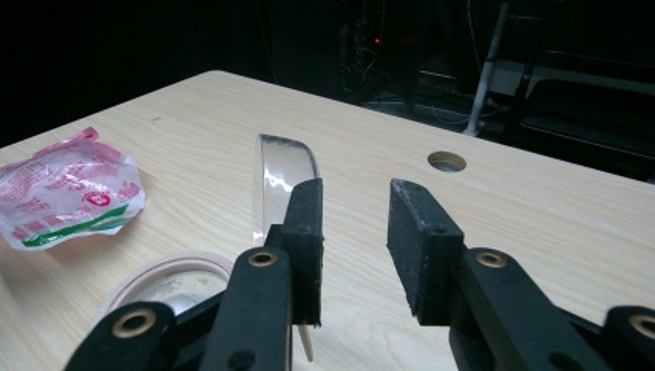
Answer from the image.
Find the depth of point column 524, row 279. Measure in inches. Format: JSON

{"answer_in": 2.5}

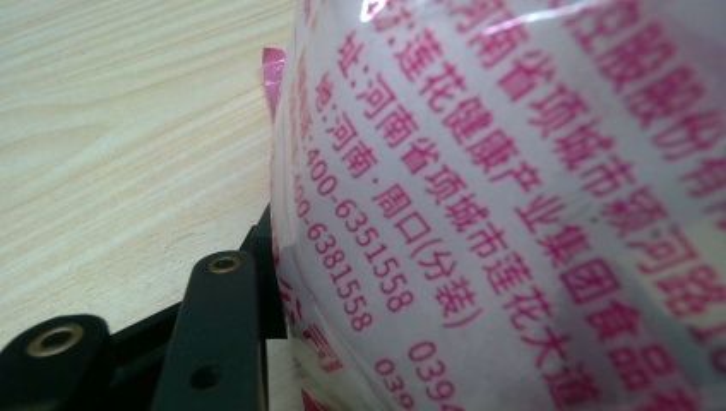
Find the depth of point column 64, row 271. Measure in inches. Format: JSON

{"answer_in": 4.3}

